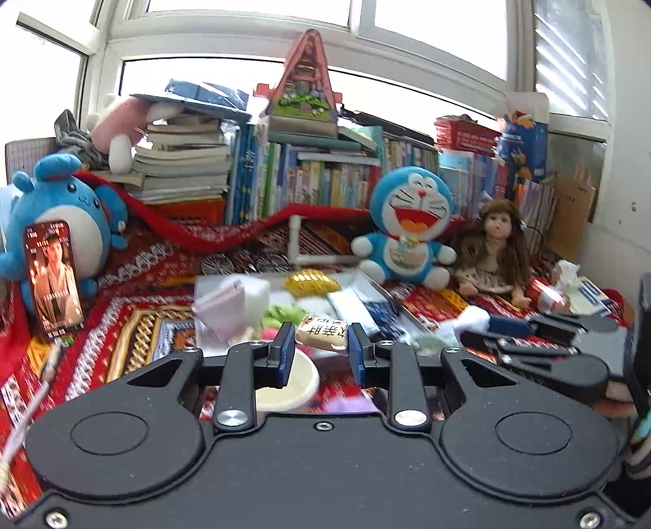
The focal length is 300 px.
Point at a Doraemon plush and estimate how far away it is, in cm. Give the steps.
Location: (412, 208)
Edges: (400, 279), (412, 167)
Span in the image = √((412 − 400)² + (279 − 167)²) = 113 px
Real span ≈ 23.1 cm
Distance from the camera = focal length × real span ÷ span in the image = 300 × 23.1 ÷ 113 = 61.3 cm
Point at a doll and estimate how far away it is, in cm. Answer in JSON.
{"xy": [493, 263], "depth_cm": 62.9}
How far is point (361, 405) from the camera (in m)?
0.268
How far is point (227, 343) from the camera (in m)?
0.374
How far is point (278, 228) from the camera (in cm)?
66.7
